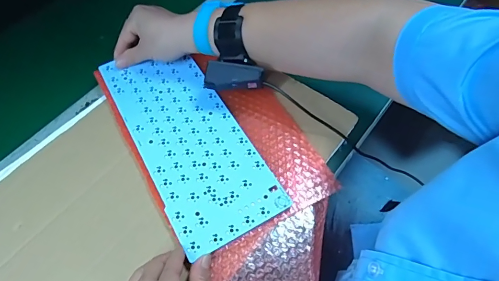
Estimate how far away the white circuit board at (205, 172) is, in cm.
45.4
